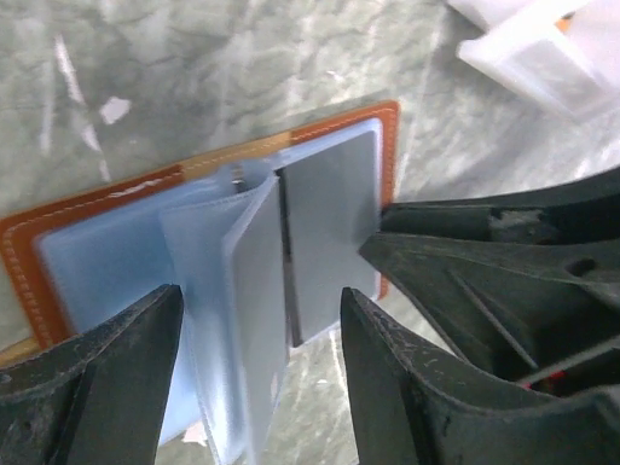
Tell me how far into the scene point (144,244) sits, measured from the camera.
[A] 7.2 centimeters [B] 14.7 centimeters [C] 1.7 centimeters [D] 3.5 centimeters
B
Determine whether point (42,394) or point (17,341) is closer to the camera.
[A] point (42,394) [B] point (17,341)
A
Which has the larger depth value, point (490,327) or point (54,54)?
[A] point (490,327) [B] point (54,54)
A
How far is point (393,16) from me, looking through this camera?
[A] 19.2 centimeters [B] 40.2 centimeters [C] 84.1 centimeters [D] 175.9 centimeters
A
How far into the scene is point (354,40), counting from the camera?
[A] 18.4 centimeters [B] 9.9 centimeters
A
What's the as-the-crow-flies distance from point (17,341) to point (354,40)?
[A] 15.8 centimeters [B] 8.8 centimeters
A
